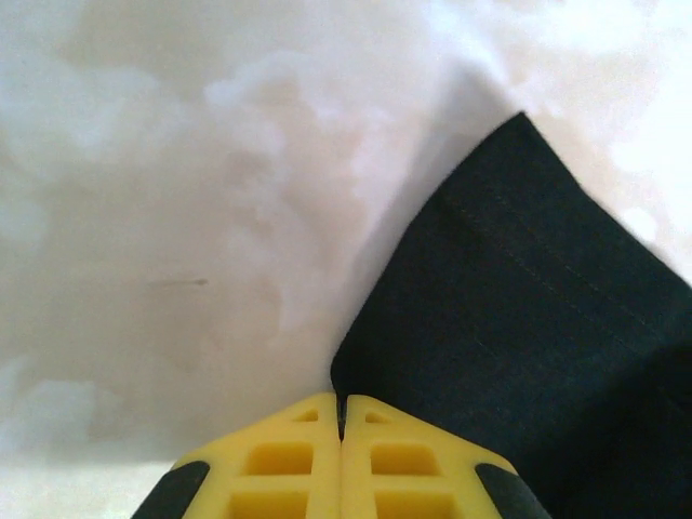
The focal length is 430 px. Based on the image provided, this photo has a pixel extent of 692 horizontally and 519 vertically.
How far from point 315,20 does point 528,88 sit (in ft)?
0.161

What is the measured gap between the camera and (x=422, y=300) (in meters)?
0.095

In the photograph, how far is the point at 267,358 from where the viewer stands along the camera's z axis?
3.62 inches

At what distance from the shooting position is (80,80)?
7.9 centimetres

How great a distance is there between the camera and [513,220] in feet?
0.314

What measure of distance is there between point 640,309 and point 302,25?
4.05 inches

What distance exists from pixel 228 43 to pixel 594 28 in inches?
3.20

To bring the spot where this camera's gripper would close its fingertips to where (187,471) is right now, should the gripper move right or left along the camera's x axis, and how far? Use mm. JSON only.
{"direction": "left", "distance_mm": 23}

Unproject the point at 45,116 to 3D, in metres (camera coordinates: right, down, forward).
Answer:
(-0.055, -0.027, 0.078)

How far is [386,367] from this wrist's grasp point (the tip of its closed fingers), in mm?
15

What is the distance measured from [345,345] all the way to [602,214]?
0.223ft

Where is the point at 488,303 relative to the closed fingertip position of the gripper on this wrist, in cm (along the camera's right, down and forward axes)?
(3.3, -2.5, 0.3)

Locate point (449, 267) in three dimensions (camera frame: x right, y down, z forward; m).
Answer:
(0.025, 0.001, 0.095)

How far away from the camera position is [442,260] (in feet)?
0.310

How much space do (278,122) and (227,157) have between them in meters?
0.012

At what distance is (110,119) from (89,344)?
4.5cm

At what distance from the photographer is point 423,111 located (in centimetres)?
9.1

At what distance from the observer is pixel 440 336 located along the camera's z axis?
96 millimetres

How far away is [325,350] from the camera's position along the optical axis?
0.094 meters

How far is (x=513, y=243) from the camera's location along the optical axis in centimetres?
9.6

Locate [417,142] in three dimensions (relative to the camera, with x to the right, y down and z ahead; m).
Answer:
(0.017, -0.026, 0.092)
